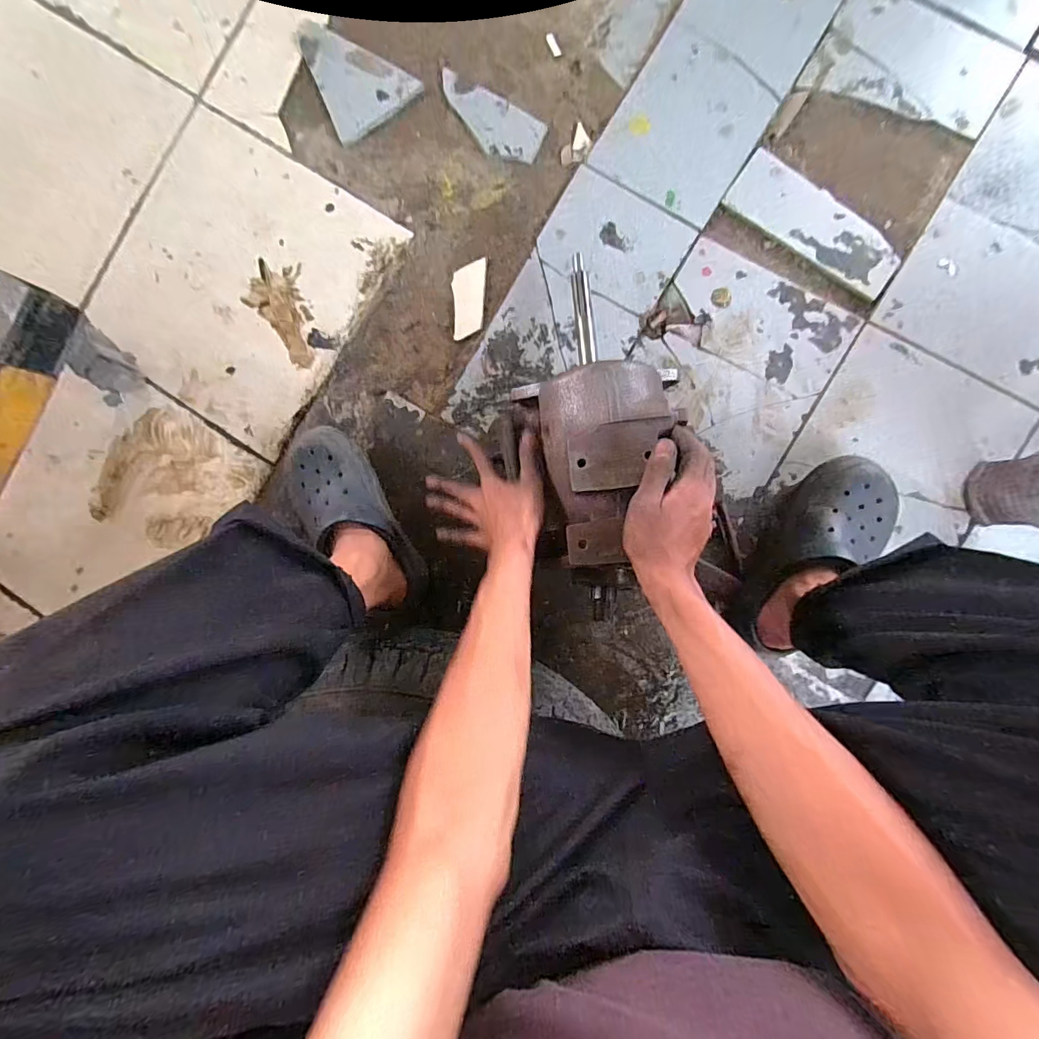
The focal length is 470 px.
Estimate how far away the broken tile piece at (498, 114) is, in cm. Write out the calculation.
Endpoints: (440, 79), (542, 143)
Physical span ≈ 17.1 cm
Span in pixels = √((542 - 440)² + (143 - 79)²) = 120 px
Distance = focal length × physical span / span in pixels = 470 × 17.1 / 120 = 67.0 cm
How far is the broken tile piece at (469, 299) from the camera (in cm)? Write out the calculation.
Endpoints: (470, 263), (464, 340)
Physical span ≈ 11.1 cm
Span in pixels = √((470 - 464)² + (340 - 263)²) = 77 px
Distance = focal length × physical span / span in pixels = 470 × 11.1 / 77 = 67.8 cm
